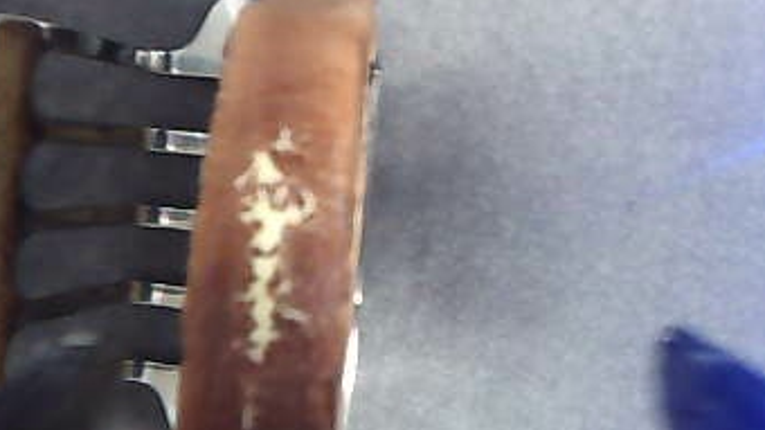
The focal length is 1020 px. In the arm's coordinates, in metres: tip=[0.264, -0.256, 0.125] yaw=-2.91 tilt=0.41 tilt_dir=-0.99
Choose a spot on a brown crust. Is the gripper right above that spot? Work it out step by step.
Brown crust: at (266, 338)
Spot straight below the gripper: (382, 365)
Gap right in the picture ≈ -0.008 m
Gap up in the picture ≈ 0.007 m
Picture right, in the arm's axes = (cos(yaw), sin(yaw)) = (cos(-2.91), sin(-2.91)) = (-0.973, -0.230)
Picture up, in the arm's axes = (-sin(yaw), cos(yaw)) = (0.230, -0.973)
Move = gap right × picture right + gap up × picture up = -0.008 × (-0.973, -0.230) + 0.007 × (0.230, -0.973) = (0.009, -0.005) m
Target = tip + move = (0.264, -0.256) + (0.009, -0.005) = (0.273, -0.261) m
Distance to move = √(0.009² + (-0.005)²) = 0.010 m
Lined up (within 0.02 m)? 0.010 < 0.02, so yes
